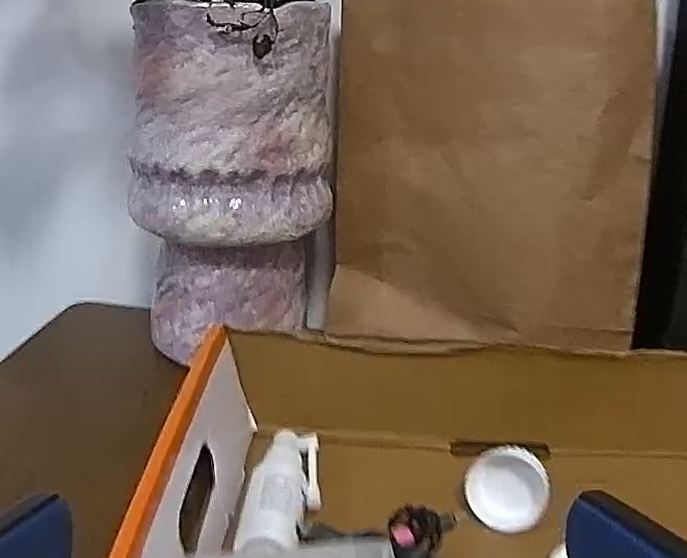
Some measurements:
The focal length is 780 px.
Could you tell me how far apart pixel x=45, y=82 and pixel x=546, y=508 really are?

19.4 inches

Estimate depth: pixel x=25, y=384.

18.9 inches

How far away does pixel x=584, y=254 sit from the point where this was shot?

18.8 inches

What distance separates pixel x=113, y=340 from the camera?

21.8 inches

Out of pixel x=506, y=290 and pixel x=656, y=504, which one is the farther away?

Pixel x=506, y=290

Tell me how far into the scene pixel x=546, y=508 sits, measured from the camera.

15.4 inches

Under 30 inches from the camera, pixel x=45, y=82? Yes or no?

Yes

